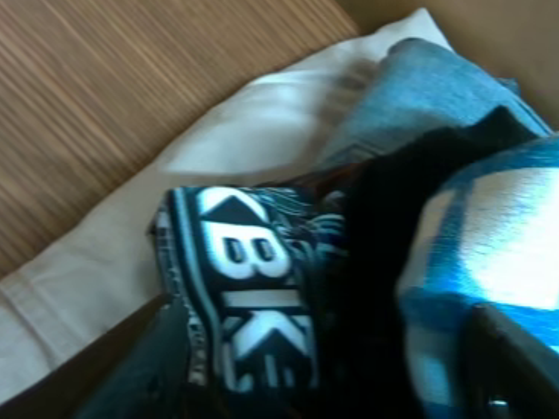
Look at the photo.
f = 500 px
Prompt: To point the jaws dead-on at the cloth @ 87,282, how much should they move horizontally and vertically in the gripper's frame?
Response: 7.6 cm left; 3.6 cm down

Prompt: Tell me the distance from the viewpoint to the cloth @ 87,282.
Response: 15.7 cm

